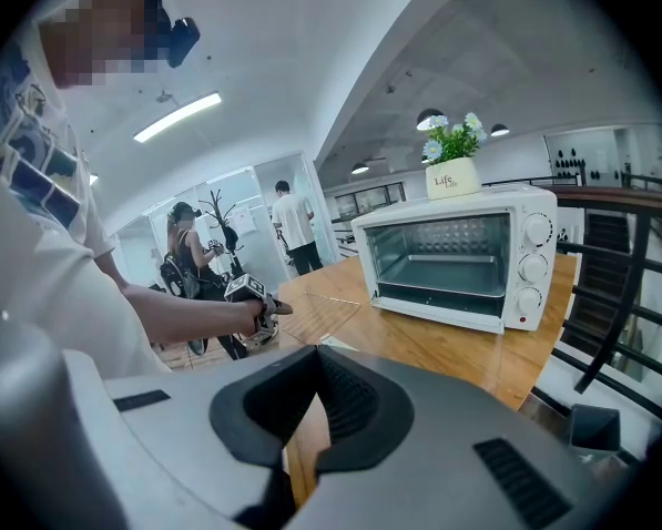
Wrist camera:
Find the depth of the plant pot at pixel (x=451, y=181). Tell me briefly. 29.0 centimeters.
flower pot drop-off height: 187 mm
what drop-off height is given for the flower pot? the drop-off height given for the flower pot is 187 mm.
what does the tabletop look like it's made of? light brown wood
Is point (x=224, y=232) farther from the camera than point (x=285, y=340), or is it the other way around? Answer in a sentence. Point (x=224, y=232) lies farther out.
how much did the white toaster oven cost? there's no way to tell the oven's price from this photo.
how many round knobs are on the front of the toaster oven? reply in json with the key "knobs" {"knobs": 3}
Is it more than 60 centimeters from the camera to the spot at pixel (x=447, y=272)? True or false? false
